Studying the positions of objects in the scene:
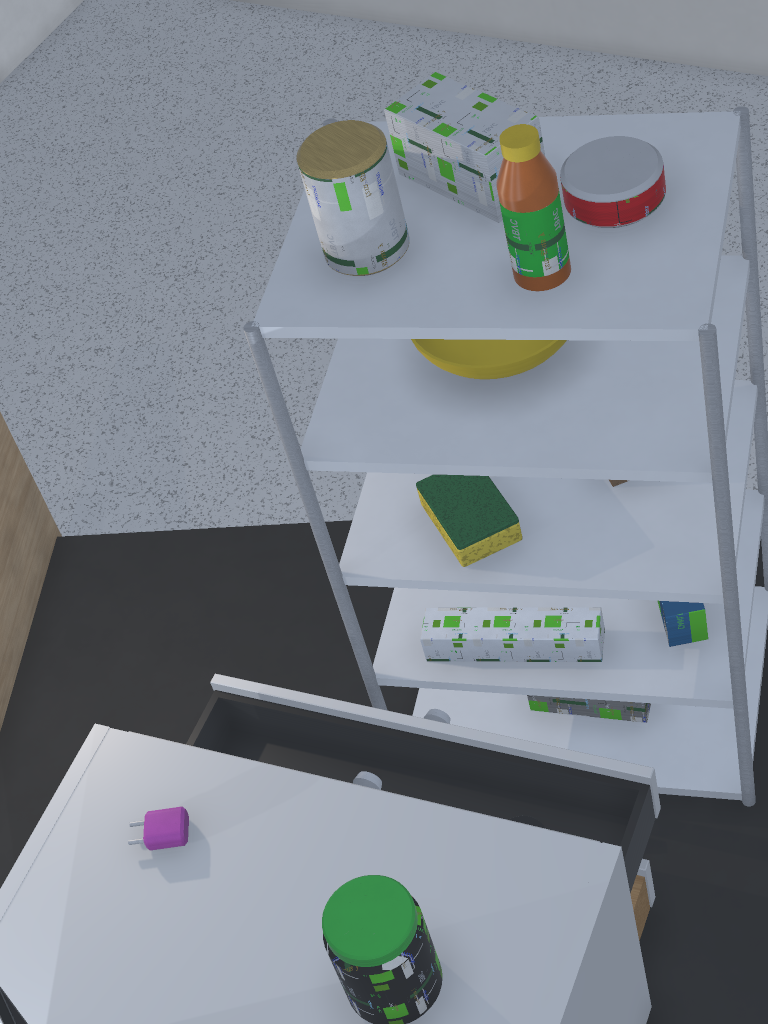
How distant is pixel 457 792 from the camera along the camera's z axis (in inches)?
71.08

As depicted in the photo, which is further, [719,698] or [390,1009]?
[719,698]

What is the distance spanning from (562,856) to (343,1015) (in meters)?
0.23

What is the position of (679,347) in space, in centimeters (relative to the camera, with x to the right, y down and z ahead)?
(26.4, -14.7, 160.9)

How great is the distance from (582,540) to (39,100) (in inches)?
129.72

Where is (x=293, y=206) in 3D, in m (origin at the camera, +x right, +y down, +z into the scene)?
(-0.206, -0.697, 4.108)

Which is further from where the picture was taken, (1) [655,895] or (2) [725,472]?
(1) [655,895]

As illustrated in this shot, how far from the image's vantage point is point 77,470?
3.66 m

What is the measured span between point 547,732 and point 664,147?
690mm

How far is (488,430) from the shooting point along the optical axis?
1586mm

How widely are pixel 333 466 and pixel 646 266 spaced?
0.34m

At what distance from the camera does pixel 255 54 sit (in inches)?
179.63

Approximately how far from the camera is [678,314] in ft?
4.59

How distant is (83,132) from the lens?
447.9 centimetres

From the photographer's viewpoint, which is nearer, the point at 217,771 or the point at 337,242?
the point at 337,242

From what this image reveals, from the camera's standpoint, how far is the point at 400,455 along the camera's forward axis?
5.207 ft

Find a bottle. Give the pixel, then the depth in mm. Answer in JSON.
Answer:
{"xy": [531, 211], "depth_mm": 1390}

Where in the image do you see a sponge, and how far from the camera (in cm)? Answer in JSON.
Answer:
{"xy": [469, 515], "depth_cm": 170.1}

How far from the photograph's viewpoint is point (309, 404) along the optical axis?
3655 mm
